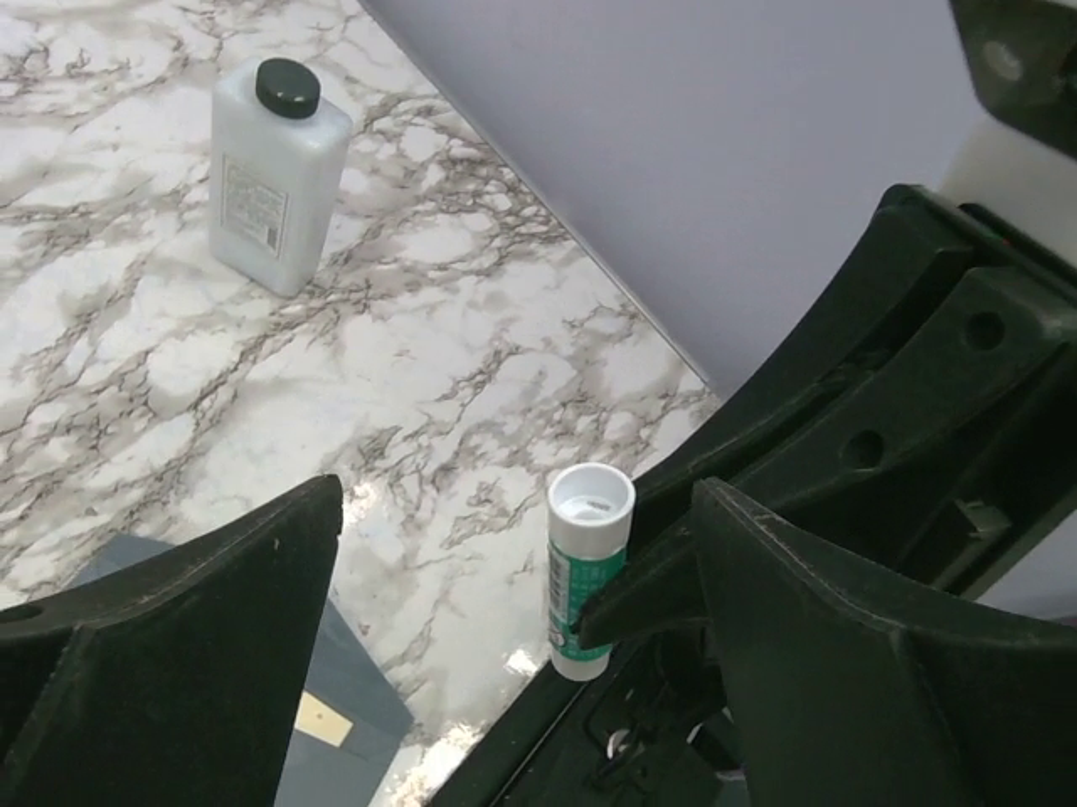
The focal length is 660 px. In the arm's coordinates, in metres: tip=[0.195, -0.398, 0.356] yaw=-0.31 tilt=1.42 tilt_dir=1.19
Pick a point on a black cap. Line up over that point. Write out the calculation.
Black cap: at (286, 84)
Where the gripper would land: (299, 685)
Gap right in the picture ≈ -0.089 m
Gap up in the picture ≈ 0.299 m
Picture right, in the arm's axes = (cos(yaw), sin(yaw)) = (cos(-0.31), sin(-0.31)) = (0.952, -0.305)
Picture up, in the arm's axes = (-sin(yaw), cos(yaw)) = (0.305, 0.952)
Move = gap right × picture right + gap up × picture up = -0.089 × (0.952, -0.305) + 0.299 × (0.305, 0.952) = (0.006, 0.312) m
Goal = tip + move = (0.195, -0.398) + (0.006, 0.312) = (0.201, -0.086) m
Distance to move = √(0.006² + 0.312²) = 0.312 m
Lined up before the move (within 0.02 m)? 0.312 ≥ 0.02, so no
